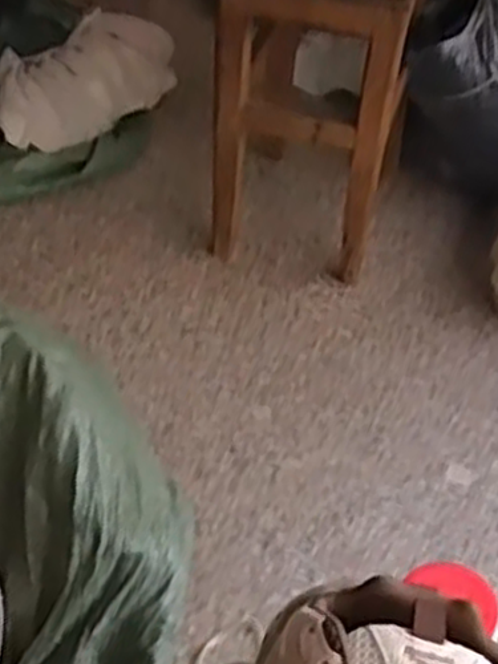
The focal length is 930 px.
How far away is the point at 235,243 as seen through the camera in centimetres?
135.9

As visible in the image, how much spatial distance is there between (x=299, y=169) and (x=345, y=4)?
44.0 cm

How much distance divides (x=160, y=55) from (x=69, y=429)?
878 millimetres

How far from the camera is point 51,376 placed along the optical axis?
86.2cm

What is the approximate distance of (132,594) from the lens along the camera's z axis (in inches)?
32.64

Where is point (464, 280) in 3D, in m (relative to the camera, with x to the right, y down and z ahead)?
(0.308, -0.073, 1.331)

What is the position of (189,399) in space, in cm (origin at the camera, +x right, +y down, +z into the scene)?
(-7.3, 8.3, 114.3)

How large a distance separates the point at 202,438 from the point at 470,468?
0.322 metres

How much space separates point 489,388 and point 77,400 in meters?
0.569

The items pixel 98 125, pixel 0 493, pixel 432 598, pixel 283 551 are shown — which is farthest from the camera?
pixel 98 125

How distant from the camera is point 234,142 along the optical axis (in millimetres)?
1214

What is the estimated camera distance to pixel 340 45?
1.774 metres

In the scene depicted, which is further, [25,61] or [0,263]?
[25,61]

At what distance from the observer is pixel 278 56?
1.383 metres

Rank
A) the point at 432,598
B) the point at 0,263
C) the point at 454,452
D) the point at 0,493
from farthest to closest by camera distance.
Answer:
the point at 0,263 → the point at 454,452 → the point at 0,493 → the point at 432,598

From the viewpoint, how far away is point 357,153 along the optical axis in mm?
1170

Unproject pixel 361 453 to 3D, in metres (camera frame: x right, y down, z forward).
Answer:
(0.135, 0.145, 1.098)

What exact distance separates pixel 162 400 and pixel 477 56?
0.611 meters

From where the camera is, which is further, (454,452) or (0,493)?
(454,452)

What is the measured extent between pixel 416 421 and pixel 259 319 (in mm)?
256

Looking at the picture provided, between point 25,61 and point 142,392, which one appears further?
point 25,61

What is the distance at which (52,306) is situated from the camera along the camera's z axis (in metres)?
1.233

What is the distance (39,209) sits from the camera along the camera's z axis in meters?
1.360
